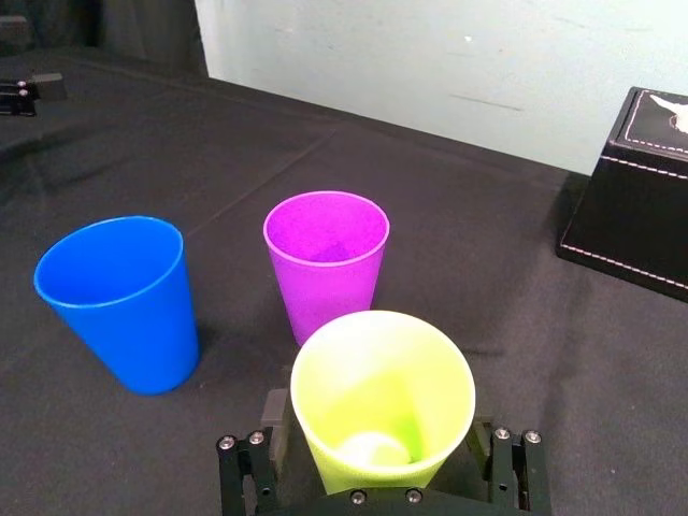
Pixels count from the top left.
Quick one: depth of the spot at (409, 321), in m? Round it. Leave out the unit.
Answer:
0.17
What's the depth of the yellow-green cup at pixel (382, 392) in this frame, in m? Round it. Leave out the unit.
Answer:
0.18
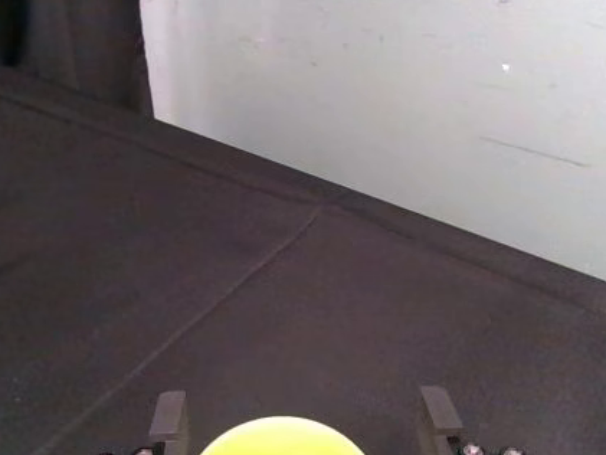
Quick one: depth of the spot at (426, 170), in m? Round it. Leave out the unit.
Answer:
0.76
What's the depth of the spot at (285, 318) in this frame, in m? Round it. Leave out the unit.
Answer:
0.37
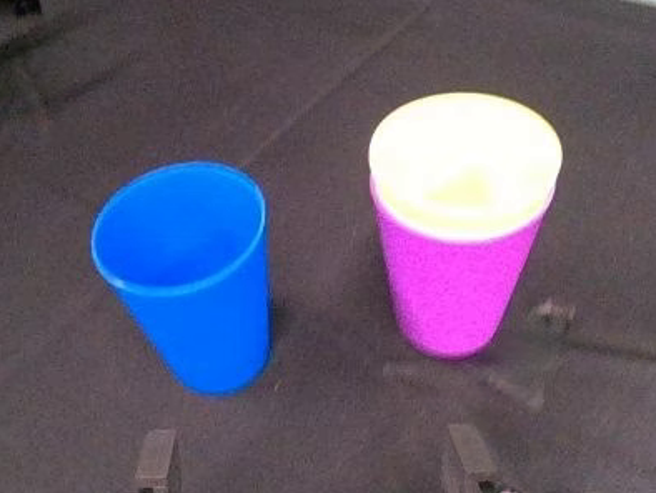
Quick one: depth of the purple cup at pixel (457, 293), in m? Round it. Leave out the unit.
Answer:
0.24
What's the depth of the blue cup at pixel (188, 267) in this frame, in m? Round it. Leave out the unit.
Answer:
0.28
